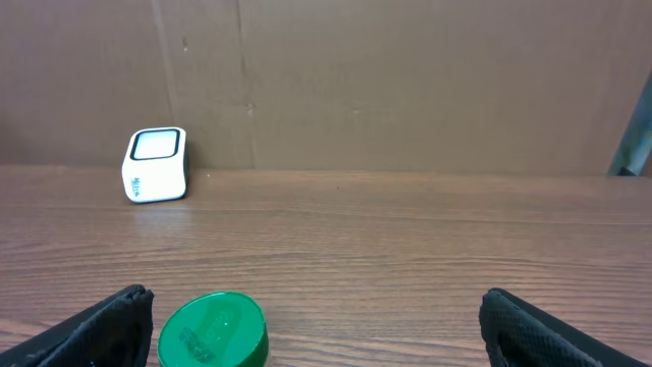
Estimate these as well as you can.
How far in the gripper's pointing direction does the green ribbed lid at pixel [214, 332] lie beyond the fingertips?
Still 7.6 centimeters.

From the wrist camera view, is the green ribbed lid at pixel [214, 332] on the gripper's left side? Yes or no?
Yes

